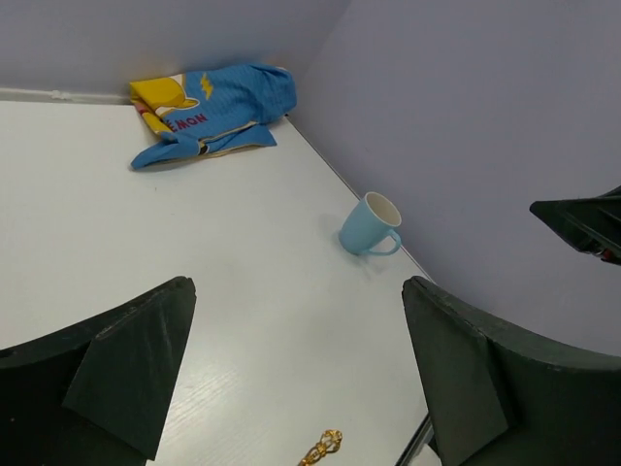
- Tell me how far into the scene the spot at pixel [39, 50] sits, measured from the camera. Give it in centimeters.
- 53 centimeters
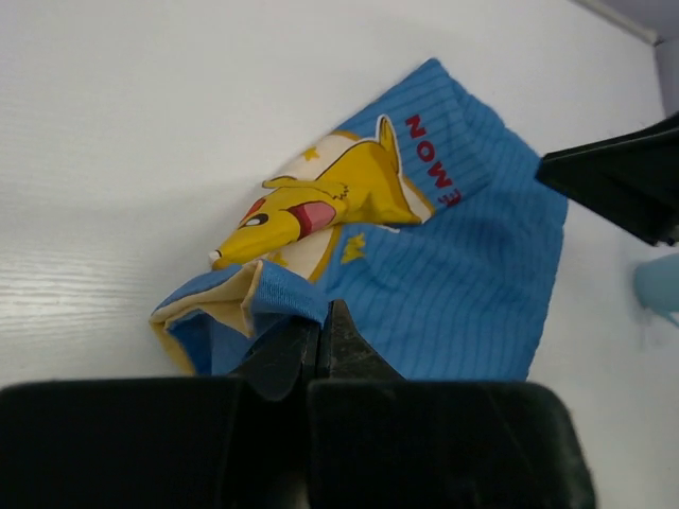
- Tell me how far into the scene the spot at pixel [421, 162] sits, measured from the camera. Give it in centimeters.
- 37 centimeters
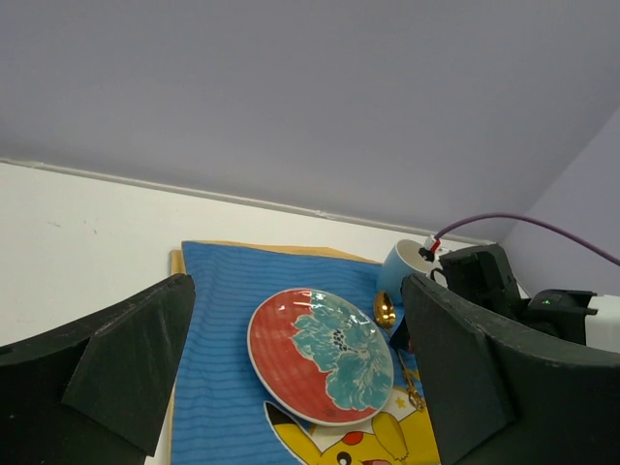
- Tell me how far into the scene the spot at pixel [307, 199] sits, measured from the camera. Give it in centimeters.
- 83 centimeters
